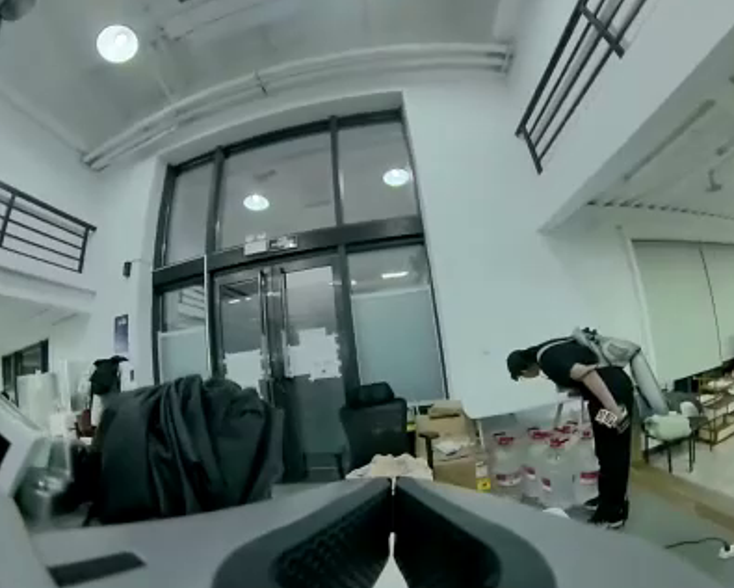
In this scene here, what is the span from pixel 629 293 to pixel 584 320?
761mm

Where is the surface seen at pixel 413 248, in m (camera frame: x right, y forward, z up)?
(0.511, 3.131, 0.515)

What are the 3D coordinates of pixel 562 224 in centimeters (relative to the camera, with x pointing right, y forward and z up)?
(209.1, 266.4, 83.5)

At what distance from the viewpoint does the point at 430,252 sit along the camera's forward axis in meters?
2.855

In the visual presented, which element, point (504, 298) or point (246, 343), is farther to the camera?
point (246, 343)

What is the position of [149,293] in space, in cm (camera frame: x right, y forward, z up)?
(-289.6, 334.2, 10.5)

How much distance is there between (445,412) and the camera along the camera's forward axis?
2.151 m

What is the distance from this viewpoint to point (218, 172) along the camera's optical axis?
12.365 feet

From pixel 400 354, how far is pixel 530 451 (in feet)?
5.121

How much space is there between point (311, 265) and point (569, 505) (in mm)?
3314

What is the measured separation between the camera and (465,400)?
237.7 cm

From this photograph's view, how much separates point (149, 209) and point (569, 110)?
5.097 meters

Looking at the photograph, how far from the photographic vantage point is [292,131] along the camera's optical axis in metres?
3.812

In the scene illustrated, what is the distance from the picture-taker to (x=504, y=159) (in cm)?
293.8

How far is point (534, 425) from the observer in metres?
1.862

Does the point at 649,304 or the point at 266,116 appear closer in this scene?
the point at 649,304

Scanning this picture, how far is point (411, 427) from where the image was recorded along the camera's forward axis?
7.233 ft

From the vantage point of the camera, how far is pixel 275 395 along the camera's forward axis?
9.548ft

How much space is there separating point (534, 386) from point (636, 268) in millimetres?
1934

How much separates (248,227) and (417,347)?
8.358ft

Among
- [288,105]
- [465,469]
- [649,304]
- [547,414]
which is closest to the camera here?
[465,469]

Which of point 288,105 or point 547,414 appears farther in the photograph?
point 288,105

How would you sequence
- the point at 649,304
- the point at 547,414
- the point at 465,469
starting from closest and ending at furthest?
the point at 465,469 → the point at 547,414 → the point at 649,304
